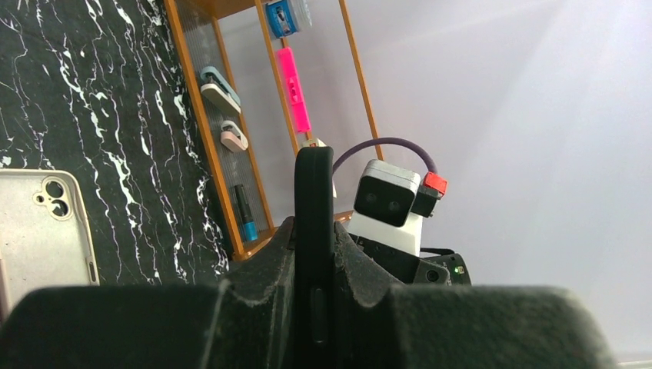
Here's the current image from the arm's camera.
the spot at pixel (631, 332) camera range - 69.1 cm
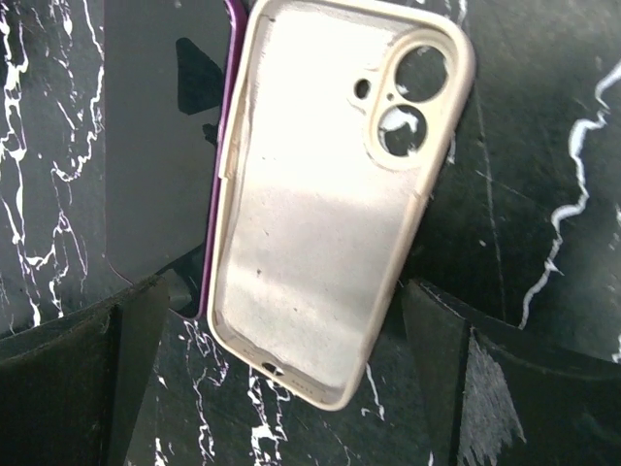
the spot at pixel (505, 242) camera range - 13.3 cm
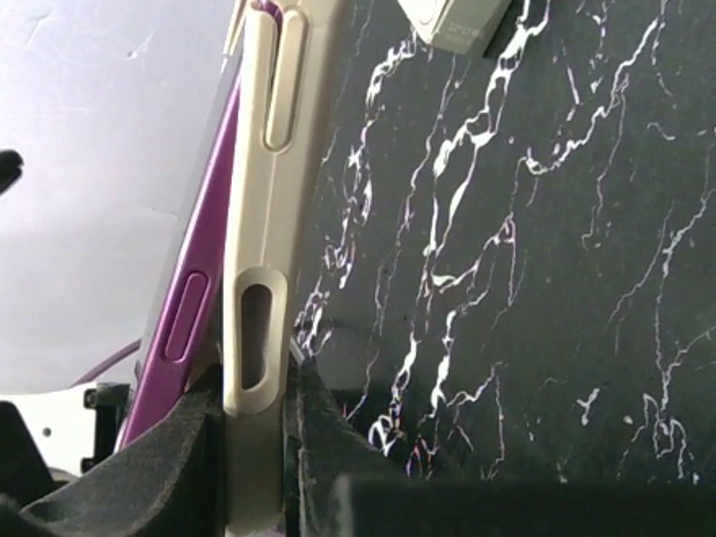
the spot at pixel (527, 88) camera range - 32.3 cm
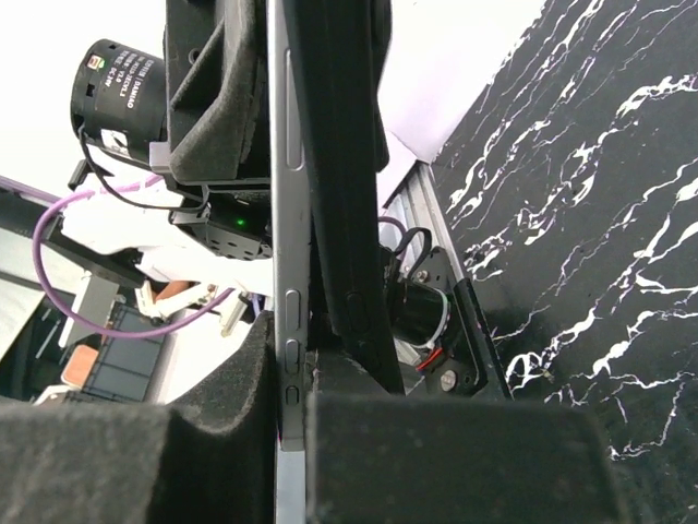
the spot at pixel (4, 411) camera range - 3.2 cm
